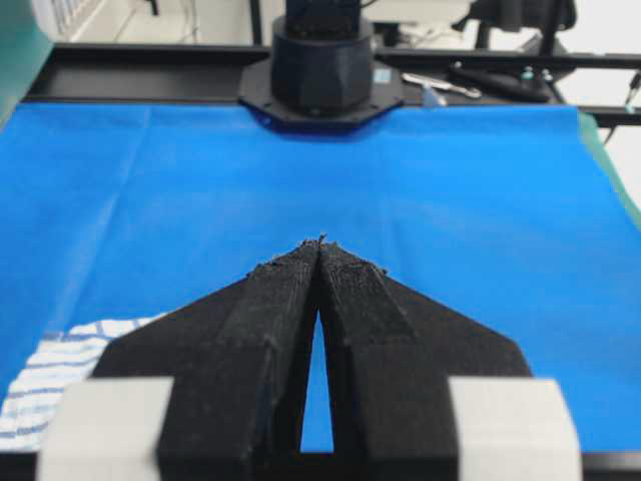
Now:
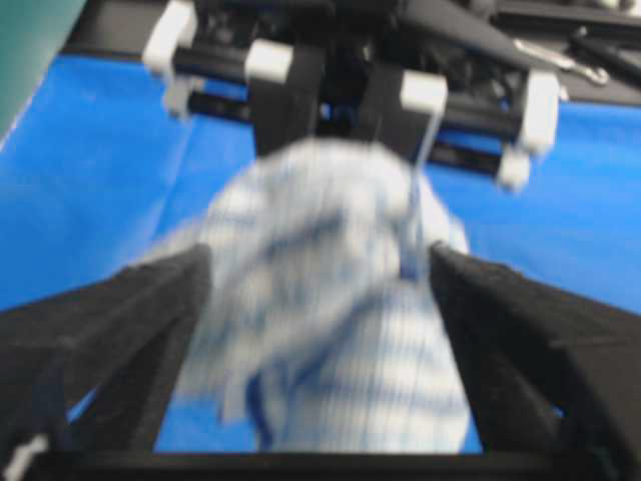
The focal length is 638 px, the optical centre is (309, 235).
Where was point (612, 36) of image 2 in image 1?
[481, 66]
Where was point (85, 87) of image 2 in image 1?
[45, 124]
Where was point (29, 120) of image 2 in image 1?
out of view
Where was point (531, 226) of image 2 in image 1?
[420, 190]
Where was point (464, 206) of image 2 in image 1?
[366, 181]
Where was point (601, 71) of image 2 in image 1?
[474, 89]
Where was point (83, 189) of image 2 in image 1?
[48, 191]
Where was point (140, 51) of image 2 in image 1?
[91, 98]
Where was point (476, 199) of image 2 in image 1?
[375, 176]
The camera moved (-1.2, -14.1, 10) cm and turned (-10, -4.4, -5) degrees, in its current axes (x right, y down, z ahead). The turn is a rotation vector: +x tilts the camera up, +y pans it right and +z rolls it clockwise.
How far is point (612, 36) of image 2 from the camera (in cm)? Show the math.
In image 1: (481, 66)
Lens distortion: small
With the camera's turn undone = (481, 66) rotated by (10, 4.4, 5) degrees = (568, -47)
Shift in y = -47 - 36 = -83 px
Pixels from centre = -47 - 235 = -282 px
Depth = (focal length * move down - pixels from centre * move ahead) / shift = (638 * (-14.1) - (-282) * 10) / (-83) = (-8995.8 - (-2820)) / (-83) = -6175.8 / (-83) = 74.4 cm
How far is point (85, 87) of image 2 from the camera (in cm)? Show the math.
In image 1: (45, 124)
Lens distortion: small
With the camera's turn undone = (45, 124) rotated by (10, 4.4, 5) degrees = (105, -12)
Shift in y = -12 - 87 = -99 px
Pixels from centre = -12 - 235 = -247 px
Depth = (focal length * move down - pixels from centre * move ahead) / shift = (638 * (-14.1) - (-247) * 10) / (-99) = (-8995.8 - (-2470)) / (-99) = -6525.8 / (-99) = 65.9 cm
